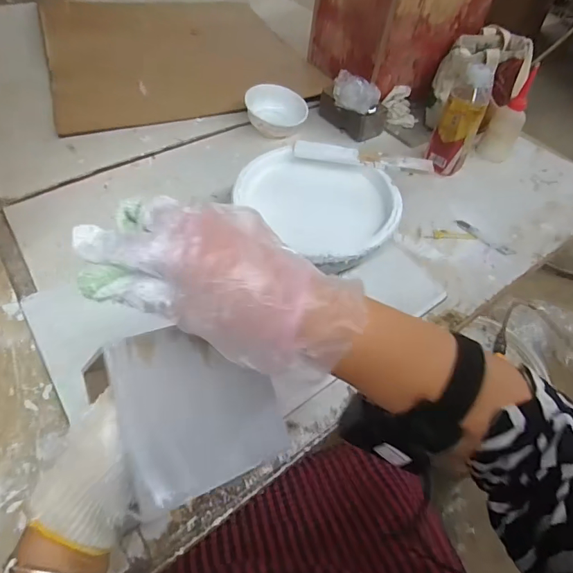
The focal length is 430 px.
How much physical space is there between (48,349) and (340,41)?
2.487 feet

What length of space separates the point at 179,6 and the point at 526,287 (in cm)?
153.7

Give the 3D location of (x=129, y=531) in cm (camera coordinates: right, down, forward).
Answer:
(-13.7, 21.3, 40.9)

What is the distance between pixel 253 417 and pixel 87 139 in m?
0.606

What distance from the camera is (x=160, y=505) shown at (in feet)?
0.921

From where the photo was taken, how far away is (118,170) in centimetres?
68.5

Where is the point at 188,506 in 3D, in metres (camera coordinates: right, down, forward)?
(-0.087, 0.197, 0.417)

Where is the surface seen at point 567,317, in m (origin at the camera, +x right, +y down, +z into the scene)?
(0.899, 0.096, 1.338)

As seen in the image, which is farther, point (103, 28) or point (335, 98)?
point (103, 28)

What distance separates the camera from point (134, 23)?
3.390 ft

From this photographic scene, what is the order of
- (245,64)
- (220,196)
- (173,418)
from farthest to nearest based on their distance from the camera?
(245,64)
(220,196)
(173,418)

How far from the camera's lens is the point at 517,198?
0.709 meters

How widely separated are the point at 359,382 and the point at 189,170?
521mm

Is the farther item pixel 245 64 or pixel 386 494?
pixel 245 64

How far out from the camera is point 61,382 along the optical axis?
1.562ft

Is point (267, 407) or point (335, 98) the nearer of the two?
point (267, 407)

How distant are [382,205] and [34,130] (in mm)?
591

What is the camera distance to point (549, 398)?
275 mm

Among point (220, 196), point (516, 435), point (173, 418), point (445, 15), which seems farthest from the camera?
point (445, 15)

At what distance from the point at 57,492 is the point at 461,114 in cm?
70.8

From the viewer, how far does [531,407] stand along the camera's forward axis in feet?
0.876

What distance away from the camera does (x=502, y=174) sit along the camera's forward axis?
29.69 inches

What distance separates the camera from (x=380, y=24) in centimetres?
72.9
